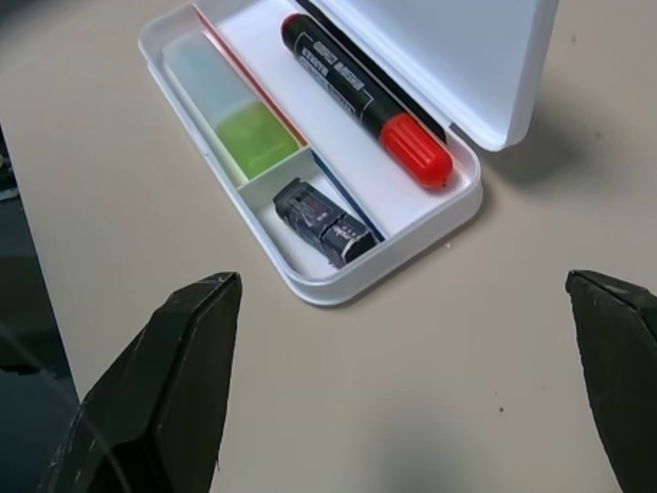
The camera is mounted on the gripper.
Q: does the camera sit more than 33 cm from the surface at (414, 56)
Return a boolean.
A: False
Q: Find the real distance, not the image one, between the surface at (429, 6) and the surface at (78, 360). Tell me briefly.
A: About 19.1 cm apart.
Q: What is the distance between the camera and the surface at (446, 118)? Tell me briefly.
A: Depth: 22.7 cm.
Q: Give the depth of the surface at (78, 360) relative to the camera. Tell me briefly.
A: Somewhere near 22.0 cm.
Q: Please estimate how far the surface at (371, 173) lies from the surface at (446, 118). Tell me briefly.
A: About 3.7 cm apart.
